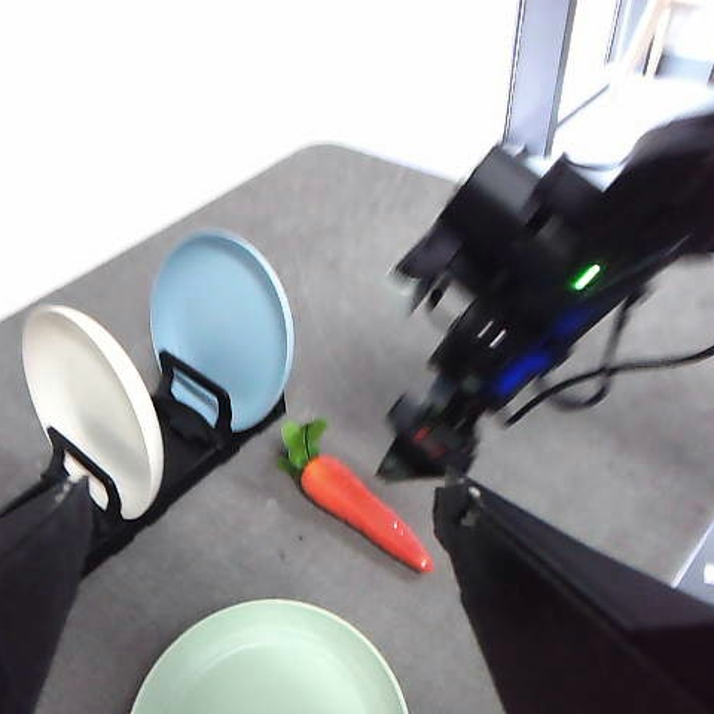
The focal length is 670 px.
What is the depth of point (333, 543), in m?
0.612
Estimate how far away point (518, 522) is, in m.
0.106
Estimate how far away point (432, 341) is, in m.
0.801
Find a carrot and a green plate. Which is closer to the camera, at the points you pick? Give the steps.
Carrot: at (362, 509), depth ≈ 60.7 cm
Green plate: at (268, 668), depth ≈ 52.8 cm
Comparison: 52.8 < 60.7
Closer: green plate
